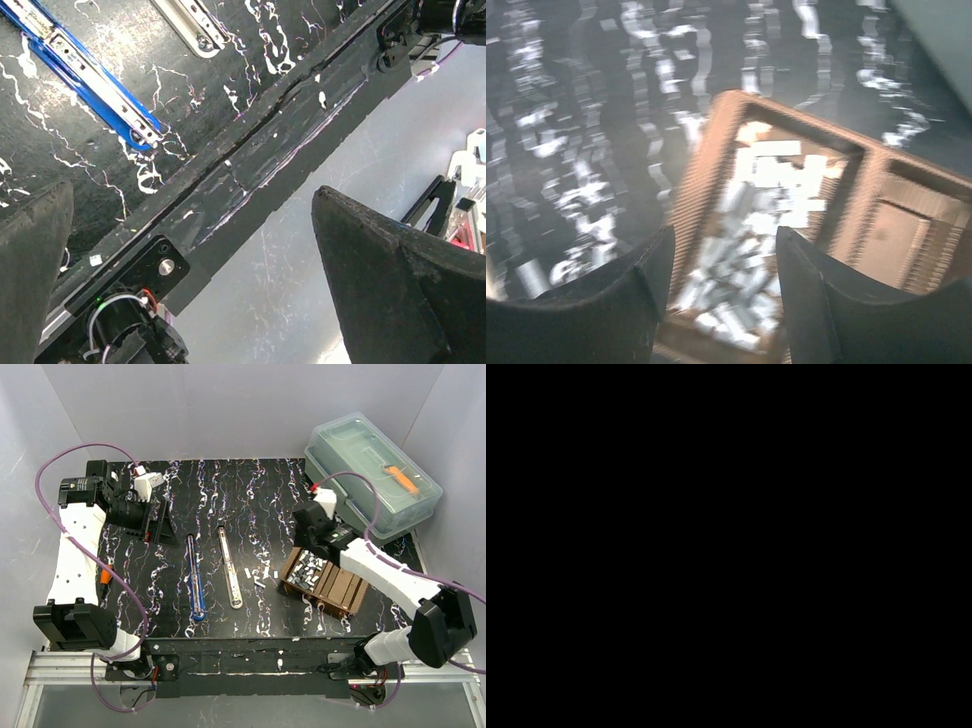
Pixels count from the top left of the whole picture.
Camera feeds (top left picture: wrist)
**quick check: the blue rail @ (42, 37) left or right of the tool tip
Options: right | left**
left

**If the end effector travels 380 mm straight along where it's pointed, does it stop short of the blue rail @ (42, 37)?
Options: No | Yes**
No

